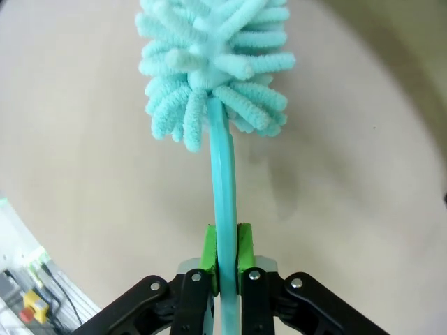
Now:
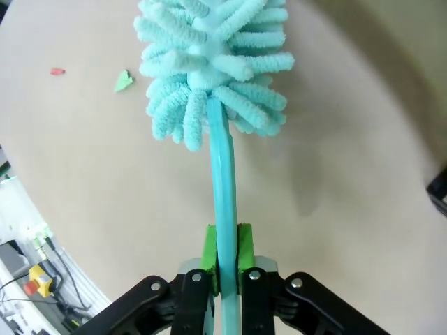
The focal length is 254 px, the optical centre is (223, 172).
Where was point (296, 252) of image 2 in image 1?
[330, 266]
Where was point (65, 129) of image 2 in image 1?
[70, 153]
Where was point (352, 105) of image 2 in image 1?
[384, 127]
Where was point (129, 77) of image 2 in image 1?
hidden
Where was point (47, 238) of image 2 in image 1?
[43, 265]
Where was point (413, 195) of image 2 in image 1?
[431, 205]
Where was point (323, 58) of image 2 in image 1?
[359, 82]
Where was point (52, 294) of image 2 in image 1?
[49, 319]
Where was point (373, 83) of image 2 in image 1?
[401, 106]
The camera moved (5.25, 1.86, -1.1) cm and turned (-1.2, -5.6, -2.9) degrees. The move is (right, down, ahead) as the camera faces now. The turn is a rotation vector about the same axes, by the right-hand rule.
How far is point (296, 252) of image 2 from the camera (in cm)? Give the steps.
In image 1: (330, 266)
Lens distortion: too large to triangulate
Depth ≈ 22.0 cm
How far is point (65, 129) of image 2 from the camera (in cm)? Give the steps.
In image 1: (70, 153)
Lens distortion: too large to triangulate
Depth ≈ 25.9 cm
